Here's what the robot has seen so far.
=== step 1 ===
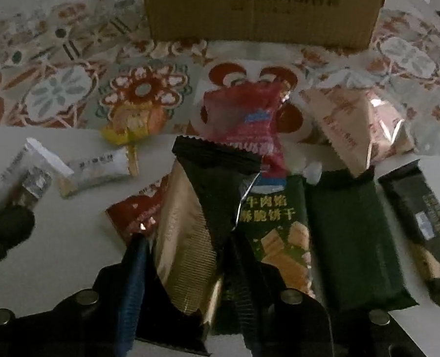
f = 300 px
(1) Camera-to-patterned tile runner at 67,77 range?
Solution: I'd say 257 millimetres.
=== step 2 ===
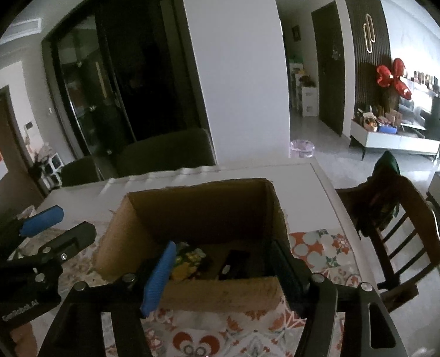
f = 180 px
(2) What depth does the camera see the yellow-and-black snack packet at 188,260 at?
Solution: Somewhere near 277 millimetres.
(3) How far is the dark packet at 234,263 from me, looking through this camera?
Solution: Estimated at 280 millimetres.
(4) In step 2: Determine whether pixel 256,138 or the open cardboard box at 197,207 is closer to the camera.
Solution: That would be the open cardboard box at 197,207.
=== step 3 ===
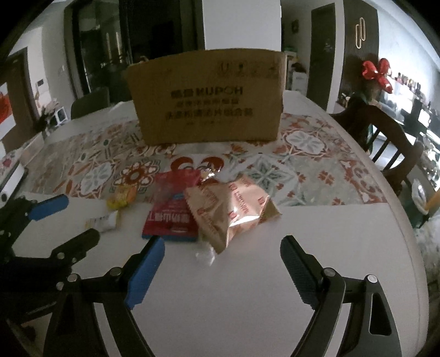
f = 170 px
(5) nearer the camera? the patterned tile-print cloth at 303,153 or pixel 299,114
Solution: The patterned tile-print cloth at 303,153 is nearer the lens.
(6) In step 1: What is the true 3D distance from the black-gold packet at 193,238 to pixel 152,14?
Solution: 233 millimetres
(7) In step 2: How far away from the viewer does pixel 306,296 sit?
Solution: About 59 millimetres.
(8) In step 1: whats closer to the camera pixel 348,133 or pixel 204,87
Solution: Pixel 348,133 is the nearer one.
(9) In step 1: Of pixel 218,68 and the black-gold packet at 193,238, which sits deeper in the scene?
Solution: My answer is pixel 218,68.
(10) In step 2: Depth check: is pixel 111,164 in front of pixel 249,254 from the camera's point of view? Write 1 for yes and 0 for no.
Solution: 0
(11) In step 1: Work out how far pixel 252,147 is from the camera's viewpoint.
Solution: About 173 millimetres from the camera.
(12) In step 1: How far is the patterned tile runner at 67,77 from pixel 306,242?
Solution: Roughly 258 millimetres in a straight line.
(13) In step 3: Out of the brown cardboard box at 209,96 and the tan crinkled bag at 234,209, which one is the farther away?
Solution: The brown cardboard box is further away.
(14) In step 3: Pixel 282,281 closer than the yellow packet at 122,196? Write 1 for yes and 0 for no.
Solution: 1
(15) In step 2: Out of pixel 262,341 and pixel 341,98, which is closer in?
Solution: It looks like pixel 262,341 is nearer.
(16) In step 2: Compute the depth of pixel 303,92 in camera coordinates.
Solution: I'd estimate 2740 millimetres.
